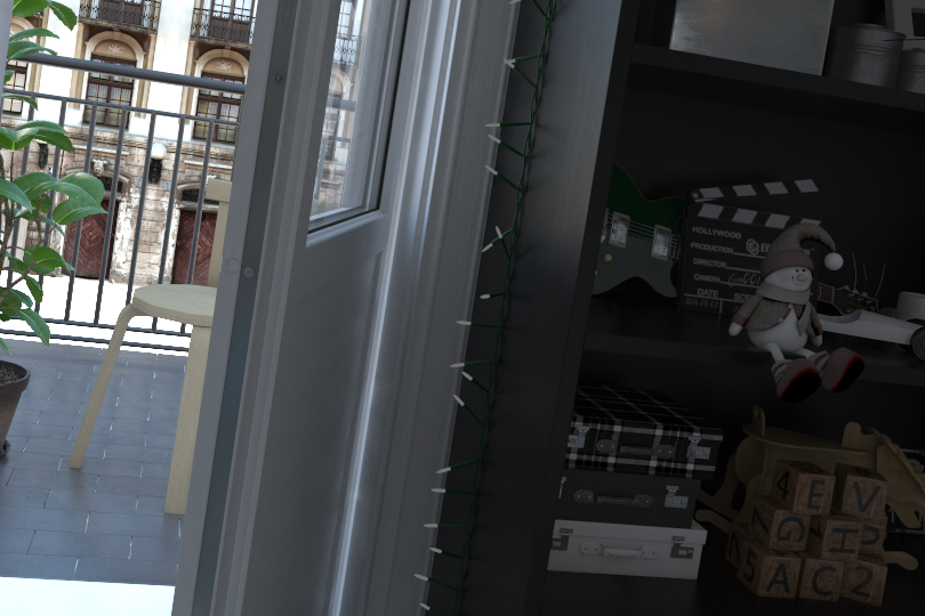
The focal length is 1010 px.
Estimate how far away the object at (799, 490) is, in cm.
123.6
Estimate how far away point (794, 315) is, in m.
1.035
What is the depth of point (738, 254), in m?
1.341
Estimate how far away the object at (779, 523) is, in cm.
124.3
